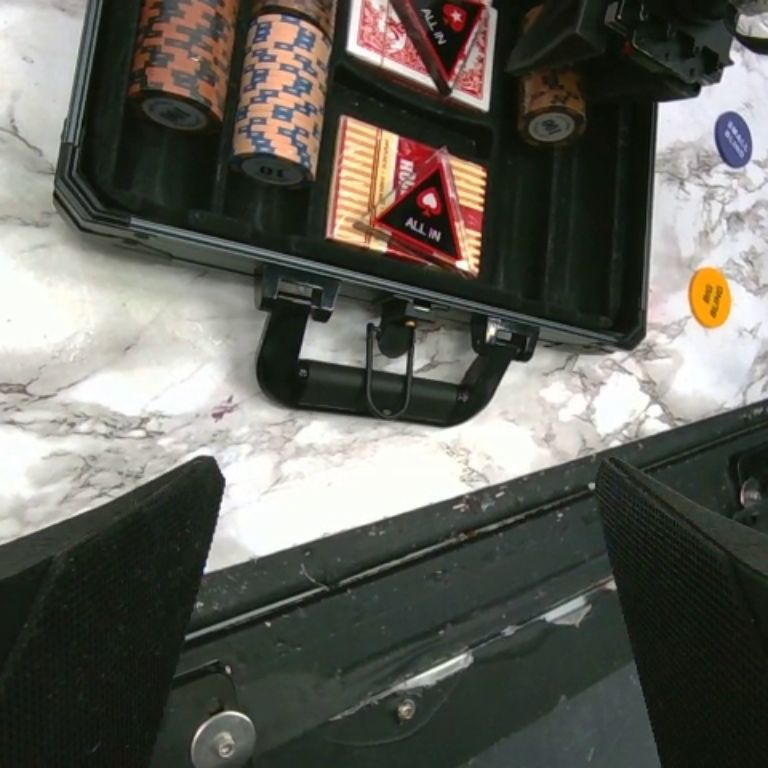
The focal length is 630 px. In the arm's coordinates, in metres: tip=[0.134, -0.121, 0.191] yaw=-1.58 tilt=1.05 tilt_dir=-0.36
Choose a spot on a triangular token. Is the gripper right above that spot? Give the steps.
Triangular token: pixel (442, 28)
Going straight down, the gripper lands at: (229, 455)
Gap right in the image: about 0.099 m
Gap up in the image: about 0.234 m
Image right, in the arm's axes = (cos(yaw), sin(yaw)) = (cos(-1.58), sin(-1.58)) = (-0.009, -1.000)
Image up, in the arm's axes = (-sin(yaw), cos(yaw)) = (1.000, -0.009)
Move = gap right * image right + gap up * image up = 0.099 * (-0.009, -1.000) + 0.234 * (1.000, -0.009) = (0.233, -0.101) m
New position = tip + move = (0.134, -0.121) + (0.233, -0.101) = (0.367, -0.222) m
Length of the move = sqrt(0.233^2 + (-0.101)^2) = 0.254 m
Lined up (within 0.02 m)? 0.254 >= 0.02, so no
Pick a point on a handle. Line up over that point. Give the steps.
Handle: pixel (311, 384)
Going straight down, the gripper lands at: (229, 455)
Gap right in the image: about 0.035 m
Gap up in the image: about 0.035 m
Image right, in the arm's axes = (cos(yaw), sin(yaw)) = (cos(-1.58), sin(-1.58)) = (-0.009, -1.000)
Image up, in the arm's axes = (-sin(yaw), cos(yaw)) = (1.000, -0.009)
Move = gap right * image right + gap up * image up = 0.035 * (-0.009, -1.000) + 0.035 * (1.000, -0.009) = (0.035, -0.035) m
New position = tip + move = (0.134, -0.121) + (0.035, -0.035) = (0.169, -0.156) m
Length of the move = sqrt(0.035^2 + (-0.035)^2) = 0.049 m
Lined up before moving (within 0.02 m)? 0.049 >= 0.02, so no
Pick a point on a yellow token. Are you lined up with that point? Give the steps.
Yellow token: pixel (709, 288)
Going straight down, the gripper lands at: (229, 455)
Gap right in the image: about 0.376 m
Gap up in the image: about 0.130 m
Image right, in the arm's axes = (cos(yaw), sin(yaw)) = (cos(-1.58), sin(-1.58)) = (-0.009, -1.000)
Image up, in the arm's axes = (-sin(yaw), cos(yaw)) = (1.000, -0.009)
Move = gap right * image right + gap up * image up = 0.376 * (-0.009, -1.000) + 0.130 * (1.000, -0.009) = (0.127, -0.377) m
New position = tip + move = (0.134, -0.121) + (0.127, -0.377) = (0.261, -0.498) m
Length of the move = sqrt(0.127^2 + (-0.377)^2) = 0.398 m
Lined up (within 0.02 m)? 0.398 >= 0.02, so no
